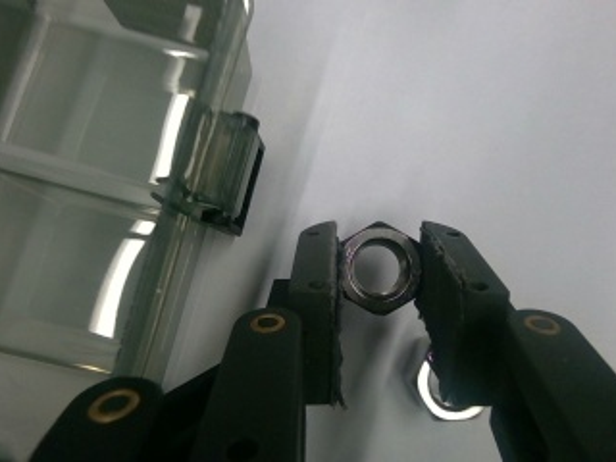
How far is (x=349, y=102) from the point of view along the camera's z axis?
126 millimetres

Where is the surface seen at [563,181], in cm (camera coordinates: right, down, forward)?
(8.0, -1.6, 12.5)

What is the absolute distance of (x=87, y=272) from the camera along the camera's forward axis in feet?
0.385

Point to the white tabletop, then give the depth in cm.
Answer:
(551,124), 12.7 cm

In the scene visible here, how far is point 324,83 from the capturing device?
0.126 m

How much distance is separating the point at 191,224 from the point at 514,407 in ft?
0.223

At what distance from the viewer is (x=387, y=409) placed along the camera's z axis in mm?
116

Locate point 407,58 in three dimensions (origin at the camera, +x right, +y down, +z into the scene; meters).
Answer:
(0.031, -0.054, 0.128)

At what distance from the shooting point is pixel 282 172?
0.123 m

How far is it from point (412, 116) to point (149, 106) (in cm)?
7.8

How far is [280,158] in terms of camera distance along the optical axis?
0.123 m

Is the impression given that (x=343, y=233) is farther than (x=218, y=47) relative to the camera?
Yes

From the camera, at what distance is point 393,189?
123 mm

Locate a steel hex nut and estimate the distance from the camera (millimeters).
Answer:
(378,268), 117 millimeters

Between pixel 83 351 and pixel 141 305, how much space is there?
49 millimetres

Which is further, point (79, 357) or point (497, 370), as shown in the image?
point (79, 357)

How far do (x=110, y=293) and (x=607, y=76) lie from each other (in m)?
0.167

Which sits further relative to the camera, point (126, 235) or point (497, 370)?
point (126, 235)

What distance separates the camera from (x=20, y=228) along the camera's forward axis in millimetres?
118
